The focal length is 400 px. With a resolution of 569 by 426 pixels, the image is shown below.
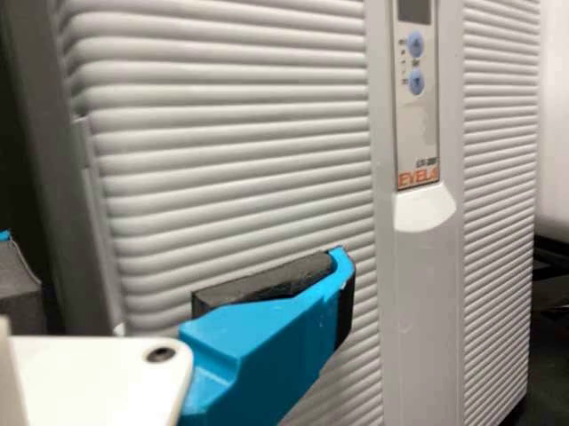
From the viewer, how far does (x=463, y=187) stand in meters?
0.25

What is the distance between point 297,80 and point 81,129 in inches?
3.31

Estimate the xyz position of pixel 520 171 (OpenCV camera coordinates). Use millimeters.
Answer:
(175, -28, 295)

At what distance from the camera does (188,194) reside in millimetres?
143

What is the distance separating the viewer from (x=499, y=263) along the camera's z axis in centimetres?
28.7

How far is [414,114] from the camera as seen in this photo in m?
0.21

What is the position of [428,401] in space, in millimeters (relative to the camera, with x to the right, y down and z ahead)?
(89, 117, 245)

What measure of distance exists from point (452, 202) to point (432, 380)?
0.11m

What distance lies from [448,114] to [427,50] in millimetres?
39

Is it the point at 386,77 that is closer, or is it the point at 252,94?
the point at 252,94

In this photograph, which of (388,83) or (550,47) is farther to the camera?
(550,47)

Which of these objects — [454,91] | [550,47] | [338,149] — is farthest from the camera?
[550,47]

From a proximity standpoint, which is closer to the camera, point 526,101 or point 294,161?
point 294,161

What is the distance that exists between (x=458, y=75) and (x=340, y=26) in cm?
9.6

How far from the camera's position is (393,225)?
0.21 meters

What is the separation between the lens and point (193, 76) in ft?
0.46

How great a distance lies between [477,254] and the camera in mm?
266

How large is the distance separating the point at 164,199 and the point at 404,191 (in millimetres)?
130

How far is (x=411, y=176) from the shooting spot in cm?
21.6

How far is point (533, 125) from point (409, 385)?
8.36 inches

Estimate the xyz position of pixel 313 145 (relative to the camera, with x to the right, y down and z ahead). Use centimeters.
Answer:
(1.4, -2.8, 17.3)

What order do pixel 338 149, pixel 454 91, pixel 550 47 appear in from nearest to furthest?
pixel 338 149
pixel 454 91
pixel 550 47

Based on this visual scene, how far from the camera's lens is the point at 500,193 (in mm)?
279
